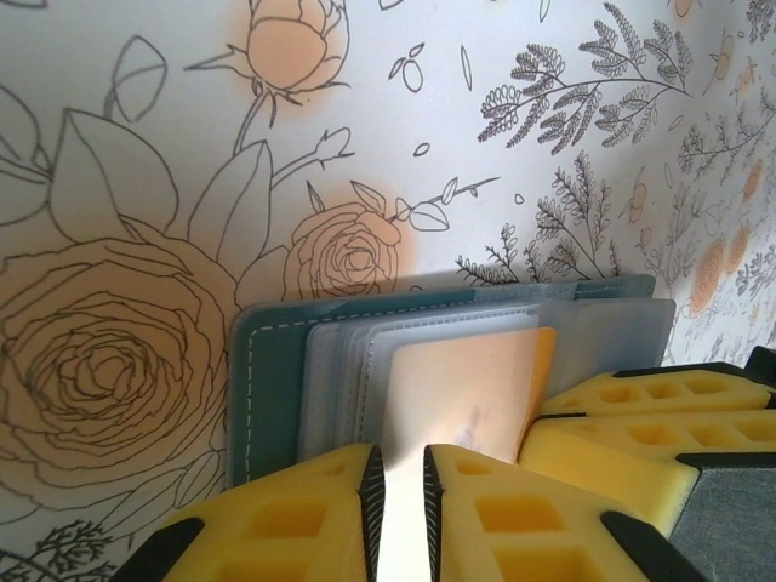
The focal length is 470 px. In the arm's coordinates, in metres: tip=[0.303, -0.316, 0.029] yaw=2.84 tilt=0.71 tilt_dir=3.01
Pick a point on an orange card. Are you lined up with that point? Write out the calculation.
Orange card: pixel (467, 401)
Spot straight below the gripper: (377, 446)
Offset right in the picture ≈ 0.025 m
Offset up in the picture ≈ 0.001 m
Picture right, in the arm's axes = (cos(yaw), sin(yaw)) = (cos(2.84), sin(2.84)) = (-0.955, 0.297)
Picture up, in the arm's axes = (-sin(yaw), cos(yaw)) = (-0.297, -0.955)
Move = offset right · picture right + offset up · picture up = 0.025 · (-0.955, 0.297) + 0.001 · (-0.297, -0.955) = (-0.024, 0.006) m
Target = tip + move = (0.303, -0.316) + (-0.024, 0.006) = (0.279, -0.310) m
Length of the move = √((-0.024)² + 0.006²) = 0.025 m
Lined up (within 0.02 m)? 0.025 ≥ 0.02, so no
